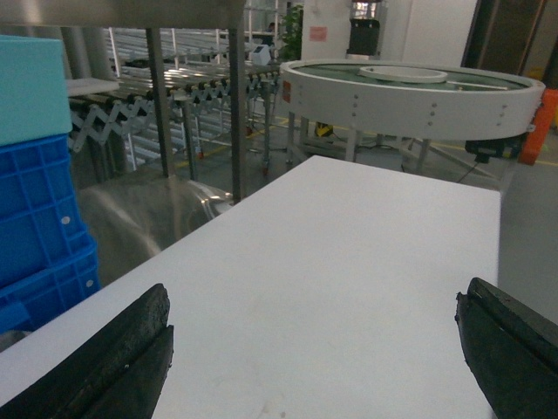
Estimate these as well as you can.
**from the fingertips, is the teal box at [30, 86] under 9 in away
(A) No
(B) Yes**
A

